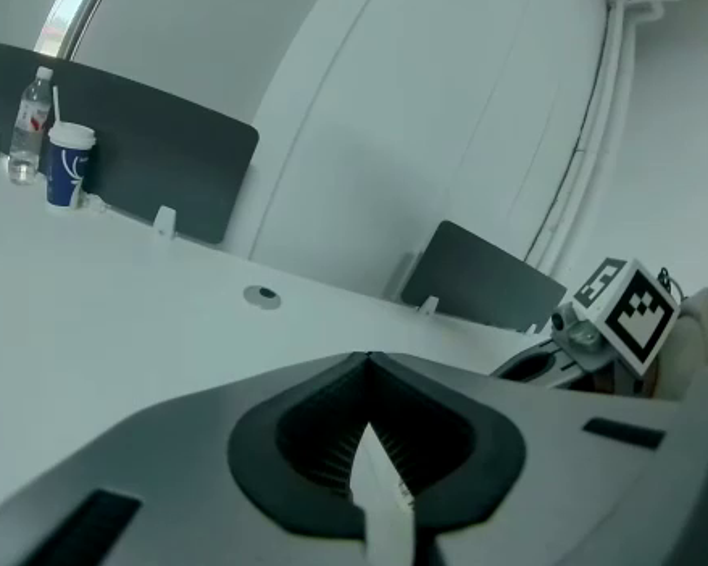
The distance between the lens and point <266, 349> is 31.3cm.
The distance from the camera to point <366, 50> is 40.4cm.
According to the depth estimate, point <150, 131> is 30.4cm from the camera.
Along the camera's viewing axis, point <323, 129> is 47.5cm out.
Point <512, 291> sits 75.1cm from the camera.
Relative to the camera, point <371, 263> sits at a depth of 69.0cm.
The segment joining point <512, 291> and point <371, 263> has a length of 50.5cm.
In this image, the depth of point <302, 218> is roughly 56.4cm.
